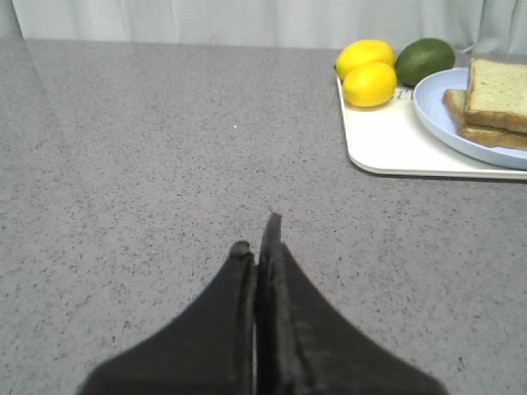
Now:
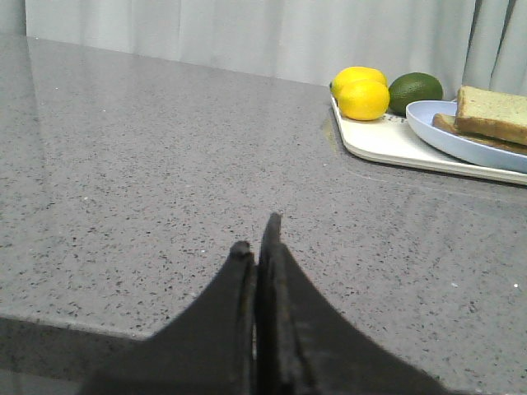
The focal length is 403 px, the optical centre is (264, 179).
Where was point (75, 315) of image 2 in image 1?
out of view
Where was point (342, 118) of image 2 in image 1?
[347, 106]
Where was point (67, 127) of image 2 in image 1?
[83, 183]
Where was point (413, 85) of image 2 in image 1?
[422, 58]
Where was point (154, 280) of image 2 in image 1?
hidden
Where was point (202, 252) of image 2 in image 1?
hidden
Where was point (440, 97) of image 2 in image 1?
[453, 64]
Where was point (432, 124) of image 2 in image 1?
[442, 103]
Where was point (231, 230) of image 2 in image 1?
hidden
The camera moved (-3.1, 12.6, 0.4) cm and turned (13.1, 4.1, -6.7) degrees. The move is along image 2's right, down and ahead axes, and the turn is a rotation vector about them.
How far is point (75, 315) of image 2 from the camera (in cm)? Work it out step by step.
Same point in image 1: out of view, so can't triangulate
Depth: about 19.3 cm
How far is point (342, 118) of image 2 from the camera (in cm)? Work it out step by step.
Same point in image 1: (347, 106)
Lens distortion: small
Corrected for the turn = (347, 106) rotated by (-13.1, -4.1, 6.7) degrees = (319, 207)
Parallax in y = 207 - 118 = 89 px
Pixels from centre = 207 - 179 = 28 px
Depth = (focal length * move down - pixels from centre * move ahead) / parallax = (403 * 12.6 - 28 * 0.4) / 89 = (5077.8 - 11.2) / 89 = 5066.6 / 89 = 56.9 cm
